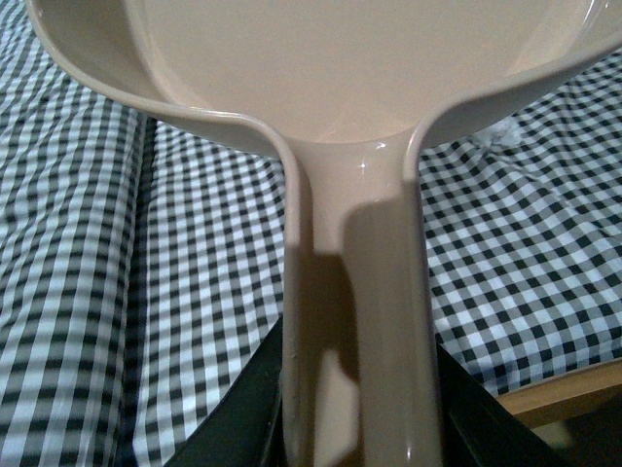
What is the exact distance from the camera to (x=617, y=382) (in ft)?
1.26

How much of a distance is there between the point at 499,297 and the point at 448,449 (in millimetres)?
316

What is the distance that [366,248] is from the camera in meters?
0.10

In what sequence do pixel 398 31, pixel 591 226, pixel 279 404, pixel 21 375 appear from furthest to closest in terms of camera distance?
pixel 591 226
pixel 21 375
pixel 398 31
pixel 279 404

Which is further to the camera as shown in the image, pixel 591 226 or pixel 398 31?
pixel 591 226

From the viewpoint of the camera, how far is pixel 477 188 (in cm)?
44.0

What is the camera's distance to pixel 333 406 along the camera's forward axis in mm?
80

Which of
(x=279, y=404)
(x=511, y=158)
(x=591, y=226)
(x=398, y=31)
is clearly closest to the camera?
(x=279, y=404)

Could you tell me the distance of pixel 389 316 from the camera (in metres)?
0.08

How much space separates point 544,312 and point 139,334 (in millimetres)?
376

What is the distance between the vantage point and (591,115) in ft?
1.61

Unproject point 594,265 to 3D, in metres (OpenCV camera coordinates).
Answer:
(0.266, 0.030, 0.362)

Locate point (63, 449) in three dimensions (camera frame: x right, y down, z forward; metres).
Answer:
(-0.164, 0.144, 0.253)

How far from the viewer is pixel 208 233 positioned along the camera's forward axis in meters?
0.44

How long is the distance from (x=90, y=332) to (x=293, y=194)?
292 mm

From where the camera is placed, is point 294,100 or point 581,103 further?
point 581,103

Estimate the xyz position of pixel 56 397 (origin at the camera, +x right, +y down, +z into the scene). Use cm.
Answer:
(-18.0, 11.6, 27.0)

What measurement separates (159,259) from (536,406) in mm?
419

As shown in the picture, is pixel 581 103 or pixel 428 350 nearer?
pixel 428 350

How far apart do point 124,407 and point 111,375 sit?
38mm

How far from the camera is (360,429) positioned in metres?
0.08

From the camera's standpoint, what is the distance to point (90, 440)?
266mm

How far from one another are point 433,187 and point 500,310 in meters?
0.16
